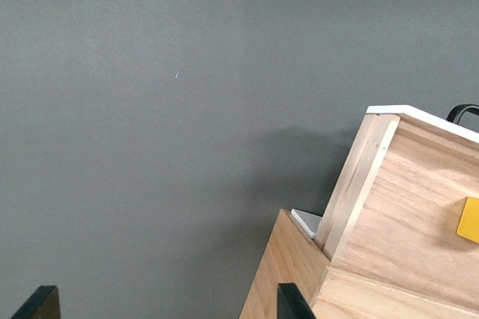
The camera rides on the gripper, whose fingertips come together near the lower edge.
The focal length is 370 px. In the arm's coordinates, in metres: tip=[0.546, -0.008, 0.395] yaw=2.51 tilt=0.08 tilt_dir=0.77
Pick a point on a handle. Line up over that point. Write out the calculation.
Handle: pixel (455, 116)
Spot straight below the gripper: (190, 164)
Error right in the image ≈ 0.299 m
Error up in the image ≈ 0.070 m
Image right, in the arm's axes = (cos(yaw), sin(yaw)) = (cos(2.51), sin(2.51)) = (-0.807, 0.590)
Image up, in the arm's axes = (-sin(yaw), cos(yaw)) = (-0.590, -0.807)
Move = error right · image right + error up · image up = 0.299 · (-0.807, 0.590) + 0.070 · (-0.590, -0.807) = (-0.283, 0.120) m
New position = tip + move = (0.546, -0.008) + (-0.283, 0.120) = (0.263, 0.112) m
Distance to move = √((-0.283)² + 0.120²) = 0.307 m
Lined up before the move (within 0.02 m)? 0.307 ≥ 0.02, so no
